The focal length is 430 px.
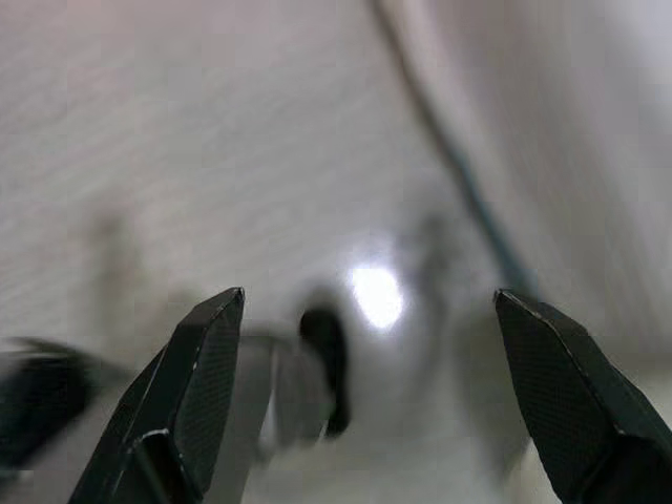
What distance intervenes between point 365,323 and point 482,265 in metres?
0.178

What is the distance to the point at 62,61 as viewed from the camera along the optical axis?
2.703ft

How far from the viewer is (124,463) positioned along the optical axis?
0.209 ft

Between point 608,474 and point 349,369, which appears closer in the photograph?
point 608,474

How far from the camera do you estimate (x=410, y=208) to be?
0.596m

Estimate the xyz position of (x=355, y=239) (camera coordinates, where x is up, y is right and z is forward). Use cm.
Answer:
(1.0, 2.9, 60.9)

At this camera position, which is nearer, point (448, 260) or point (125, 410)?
point (125, 410)

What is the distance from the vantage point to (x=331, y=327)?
1.983 ft

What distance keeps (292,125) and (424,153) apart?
201mm

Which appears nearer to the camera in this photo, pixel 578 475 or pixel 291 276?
pixel 578 475

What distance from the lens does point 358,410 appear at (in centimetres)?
58.3

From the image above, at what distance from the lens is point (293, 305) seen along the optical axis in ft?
2.009

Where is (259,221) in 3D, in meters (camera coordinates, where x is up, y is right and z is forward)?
(0.039, -0.112, 0.637)

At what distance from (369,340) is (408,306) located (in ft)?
0.242

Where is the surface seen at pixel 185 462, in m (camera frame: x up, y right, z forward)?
(-0.036, -0.025, 0.071)

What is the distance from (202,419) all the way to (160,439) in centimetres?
1.2

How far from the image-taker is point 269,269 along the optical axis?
0.625 metres

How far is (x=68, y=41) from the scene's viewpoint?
2.710 feet

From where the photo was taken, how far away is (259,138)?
0.652m

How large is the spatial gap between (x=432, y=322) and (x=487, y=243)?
13.1 cm

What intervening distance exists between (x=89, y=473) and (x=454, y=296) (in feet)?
1.813
